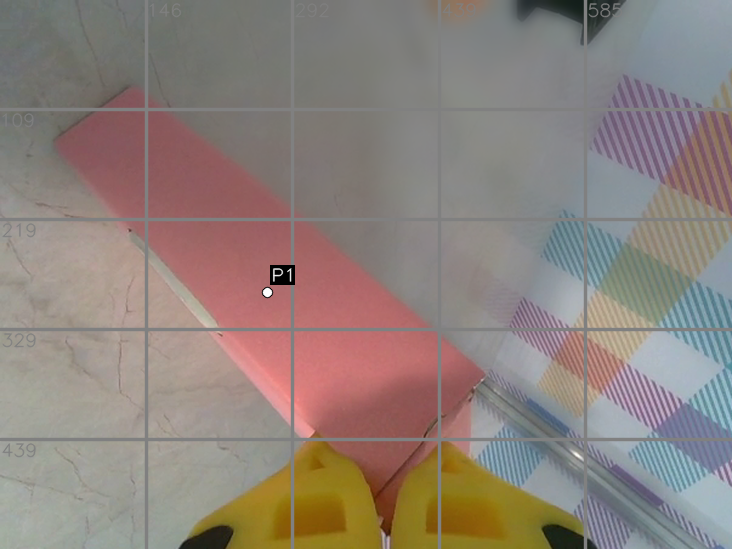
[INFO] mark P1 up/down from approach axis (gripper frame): Up by 3.0cm
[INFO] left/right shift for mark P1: Left by 2.4cm
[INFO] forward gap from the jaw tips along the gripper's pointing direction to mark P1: 1.9cm
